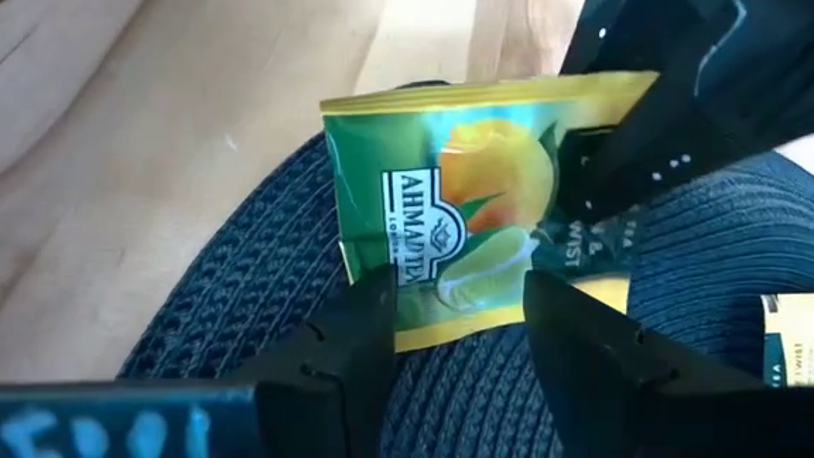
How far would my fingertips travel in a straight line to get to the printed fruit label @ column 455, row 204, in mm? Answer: 22 mm
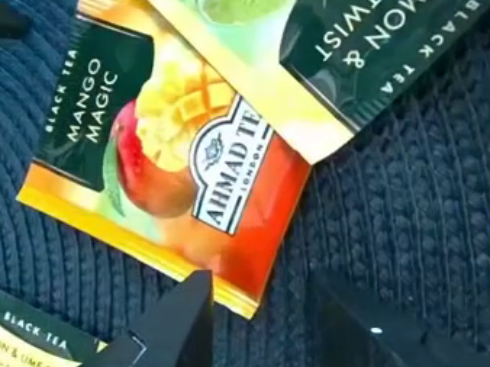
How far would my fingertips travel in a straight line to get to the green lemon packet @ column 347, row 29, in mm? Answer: 60 mm
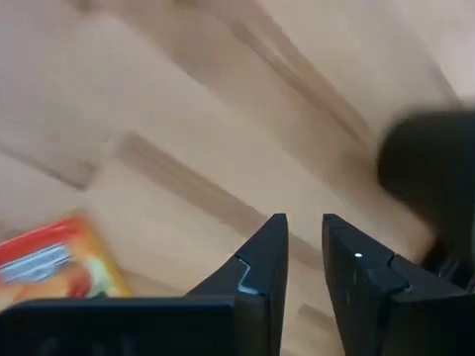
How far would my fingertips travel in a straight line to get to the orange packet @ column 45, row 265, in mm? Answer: 161 mm
